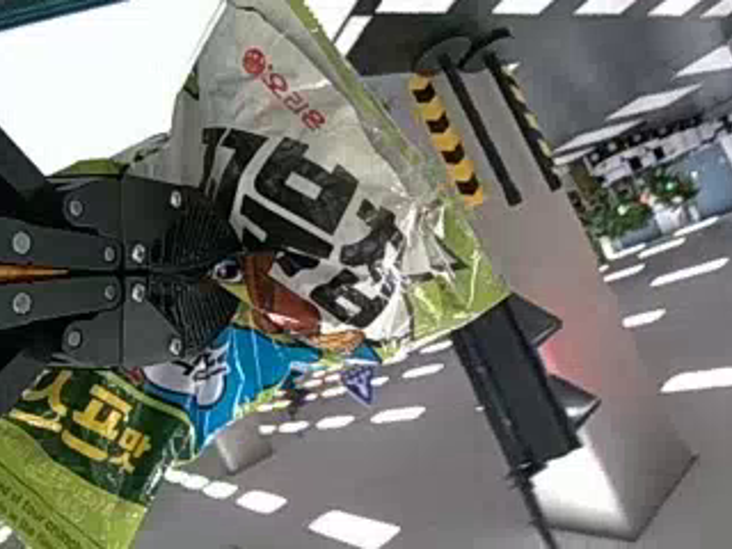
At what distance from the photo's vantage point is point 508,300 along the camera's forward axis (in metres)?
1.867

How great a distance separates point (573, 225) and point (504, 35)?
3.871 ft

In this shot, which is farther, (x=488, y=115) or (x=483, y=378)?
(x=488, y=115)

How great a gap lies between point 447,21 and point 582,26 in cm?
125.6

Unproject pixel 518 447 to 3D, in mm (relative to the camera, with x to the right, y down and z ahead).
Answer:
(590, 671, 1893)

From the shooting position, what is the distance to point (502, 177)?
2444mm

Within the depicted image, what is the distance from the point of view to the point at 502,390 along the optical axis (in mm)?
1901

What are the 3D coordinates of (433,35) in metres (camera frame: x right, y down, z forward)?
(0.327, -1.156, 2.366)

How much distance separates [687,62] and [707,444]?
429.8cm

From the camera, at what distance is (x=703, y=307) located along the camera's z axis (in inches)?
223.39

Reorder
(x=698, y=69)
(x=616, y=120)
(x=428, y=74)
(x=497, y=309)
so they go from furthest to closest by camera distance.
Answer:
(x=616, y=120) → (x=698, y=69) → (x=428, y=74) → (x=497, y=309)

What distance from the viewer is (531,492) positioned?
1842 mm

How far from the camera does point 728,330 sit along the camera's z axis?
4.603 meters

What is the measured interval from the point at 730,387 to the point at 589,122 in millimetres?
3778

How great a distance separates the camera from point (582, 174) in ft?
30.699

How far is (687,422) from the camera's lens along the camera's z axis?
330.8 centimetres

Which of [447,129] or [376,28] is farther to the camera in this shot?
[447,129]

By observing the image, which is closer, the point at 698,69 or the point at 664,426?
the point at 664,426

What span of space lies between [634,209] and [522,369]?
9166mm

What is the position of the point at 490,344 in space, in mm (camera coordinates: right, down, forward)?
(483, 270, 1901)

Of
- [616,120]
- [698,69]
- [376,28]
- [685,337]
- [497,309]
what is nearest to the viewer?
[497,309]

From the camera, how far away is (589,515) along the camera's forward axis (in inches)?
102.64

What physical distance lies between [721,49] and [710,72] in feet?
3.843
